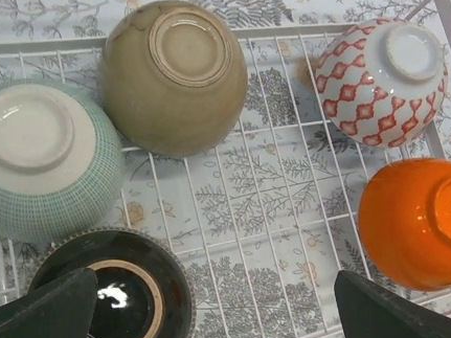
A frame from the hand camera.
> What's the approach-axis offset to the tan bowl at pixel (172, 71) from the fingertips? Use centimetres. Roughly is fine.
Close to 16 cm.
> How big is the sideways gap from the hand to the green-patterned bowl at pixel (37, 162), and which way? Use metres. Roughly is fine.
My estimate is 0.10 m left.
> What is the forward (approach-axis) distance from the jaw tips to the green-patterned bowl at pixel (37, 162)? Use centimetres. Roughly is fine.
It's 9 cm.
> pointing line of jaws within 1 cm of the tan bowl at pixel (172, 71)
no
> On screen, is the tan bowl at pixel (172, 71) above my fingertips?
Yes.
